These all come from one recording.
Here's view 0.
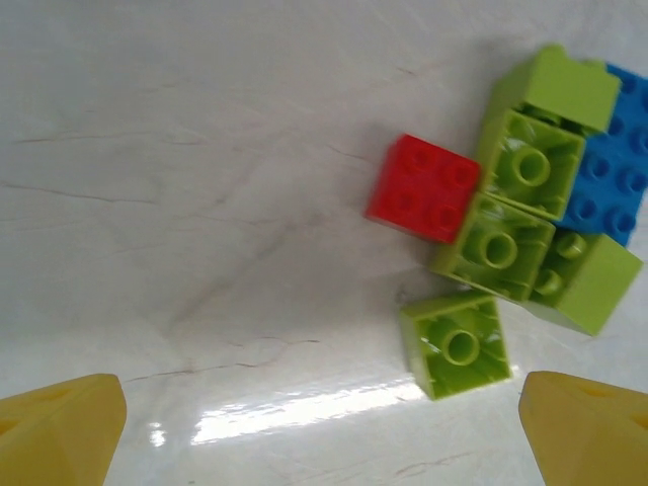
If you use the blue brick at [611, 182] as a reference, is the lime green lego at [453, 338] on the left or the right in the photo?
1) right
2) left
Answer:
2
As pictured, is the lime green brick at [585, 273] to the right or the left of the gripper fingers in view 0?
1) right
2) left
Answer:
1
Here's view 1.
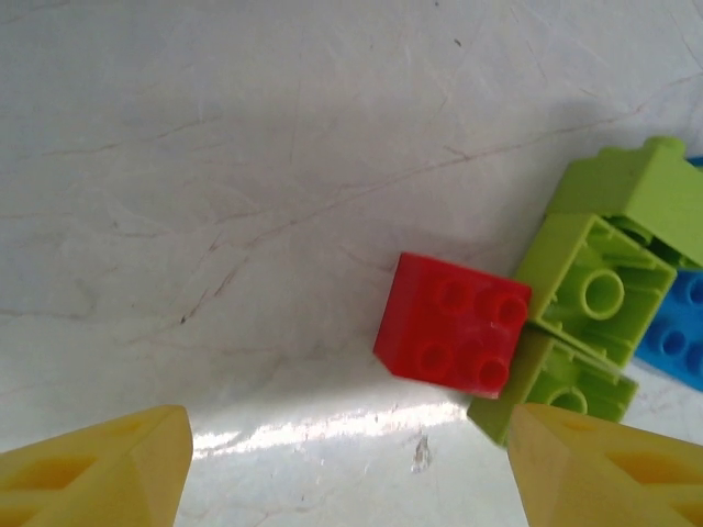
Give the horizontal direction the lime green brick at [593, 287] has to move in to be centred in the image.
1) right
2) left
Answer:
2
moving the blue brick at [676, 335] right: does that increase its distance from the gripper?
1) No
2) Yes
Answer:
2
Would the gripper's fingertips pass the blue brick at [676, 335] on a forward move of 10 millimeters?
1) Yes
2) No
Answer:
2
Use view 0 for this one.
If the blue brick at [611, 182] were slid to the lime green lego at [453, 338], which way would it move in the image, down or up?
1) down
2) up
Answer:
1
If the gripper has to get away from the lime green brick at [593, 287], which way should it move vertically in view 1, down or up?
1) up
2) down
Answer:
2
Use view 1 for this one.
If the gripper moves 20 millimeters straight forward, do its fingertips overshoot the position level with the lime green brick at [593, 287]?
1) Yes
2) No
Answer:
2
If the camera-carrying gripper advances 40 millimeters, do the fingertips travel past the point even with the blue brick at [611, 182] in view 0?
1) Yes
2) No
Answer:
2
